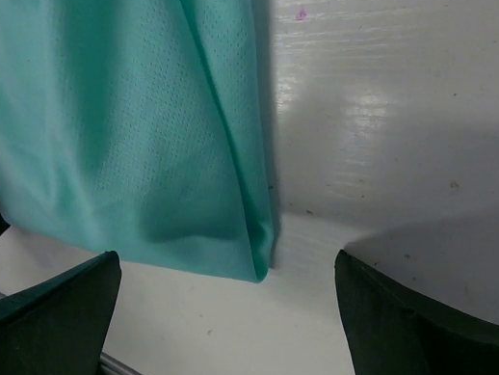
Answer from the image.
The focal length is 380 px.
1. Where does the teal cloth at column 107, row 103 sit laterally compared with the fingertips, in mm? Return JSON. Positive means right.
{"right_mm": -42}
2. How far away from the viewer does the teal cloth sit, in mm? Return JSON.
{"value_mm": 133}
